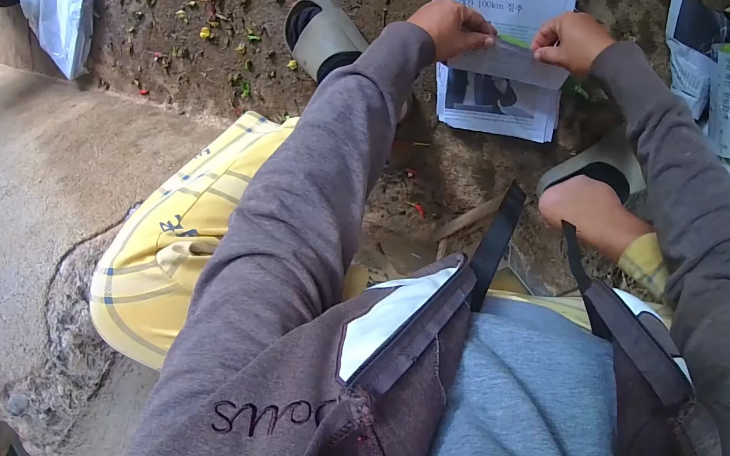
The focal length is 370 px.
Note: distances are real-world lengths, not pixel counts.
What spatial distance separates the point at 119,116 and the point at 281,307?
0.74m

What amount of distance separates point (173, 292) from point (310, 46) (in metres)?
0.38

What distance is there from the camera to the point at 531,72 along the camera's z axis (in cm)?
39.3

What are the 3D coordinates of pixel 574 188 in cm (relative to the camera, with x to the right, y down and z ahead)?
(27.8, -5.3, 42.8)

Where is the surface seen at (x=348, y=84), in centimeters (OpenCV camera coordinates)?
(-1.7, -12.9, 31.1)

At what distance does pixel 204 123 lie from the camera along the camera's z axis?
68.3cm

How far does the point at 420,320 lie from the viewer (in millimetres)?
179

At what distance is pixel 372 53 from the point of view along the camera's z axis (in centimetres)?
32.1

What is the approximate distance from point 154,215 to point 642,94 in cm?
45.4

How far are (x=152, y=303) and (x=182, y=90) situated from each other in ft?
1.89

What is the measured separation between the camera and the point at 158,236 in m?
0.28

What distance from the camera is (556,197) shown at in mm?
444

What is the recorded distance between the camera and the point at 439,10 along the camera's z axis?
1.088 ft

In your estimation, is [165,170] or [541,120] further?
[165,170]

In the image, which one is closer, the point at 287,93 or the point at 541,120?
the point at 541,120

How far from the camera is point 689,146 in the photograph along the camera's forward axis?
204 millimetres

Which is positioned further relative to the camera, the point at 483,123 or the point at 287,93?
the point at 287,93

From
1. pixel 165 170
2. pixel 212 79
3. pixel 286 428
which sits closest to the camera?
pixel 286 428

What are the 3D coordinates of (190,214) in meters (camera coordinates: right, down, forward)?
(-0.159, -0.011, 0.306)

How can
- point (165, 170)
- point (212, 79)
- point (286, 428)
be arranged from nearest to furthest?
1. point (286, 428)
2. point (165, 170)
3. point (212, 79)

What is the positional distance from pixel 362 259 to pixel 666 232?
61.4cm

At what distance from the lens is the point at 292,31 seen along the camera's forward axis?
1.597ft

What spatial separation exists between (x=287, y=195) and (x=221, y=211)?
0.08 metres
